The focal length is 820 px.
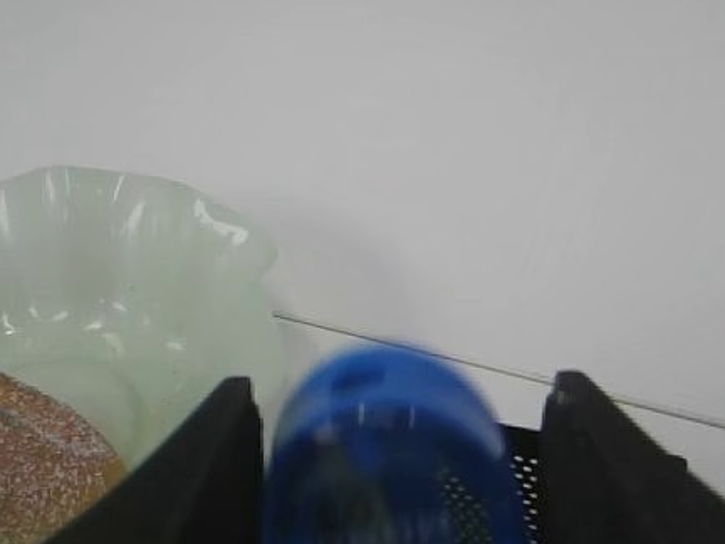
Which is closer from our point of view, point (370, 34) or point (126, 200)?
point (126, 200)

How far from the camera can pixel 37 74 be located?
0.590m

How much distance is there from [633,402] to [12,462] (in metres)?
0.212

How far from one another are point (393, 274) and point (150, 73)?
0.939 ft

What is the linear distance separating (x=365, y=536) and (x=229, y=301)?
0.224m

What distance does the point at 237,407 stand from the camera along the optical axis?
10.6 cm

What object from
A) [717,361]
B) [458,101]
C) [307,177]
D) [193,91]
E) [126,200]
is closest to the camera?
[717,361]

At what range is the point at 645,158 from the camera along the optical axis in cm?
42.8

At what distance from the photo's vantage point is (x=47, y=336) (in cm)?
36.9

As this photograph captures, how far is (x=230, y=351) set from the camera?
1.027ft

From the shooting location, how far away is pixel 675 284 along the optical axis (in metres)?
0.355

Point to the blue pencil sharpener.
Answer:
(398, 499)

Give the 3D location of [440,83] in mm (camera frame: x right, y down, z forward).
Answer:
(50, -120, 517)

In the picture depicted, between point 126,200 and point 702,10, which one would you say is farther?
point 702,10

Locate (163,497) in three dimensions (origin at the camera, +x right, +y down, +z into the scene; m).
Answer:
(-0.020, 0.023, 0.087)

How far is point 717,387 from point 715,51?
0.285m

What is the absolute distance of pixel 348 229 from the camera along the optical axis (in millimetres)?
411

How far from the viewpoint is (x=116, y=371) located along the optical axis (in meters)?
0.350
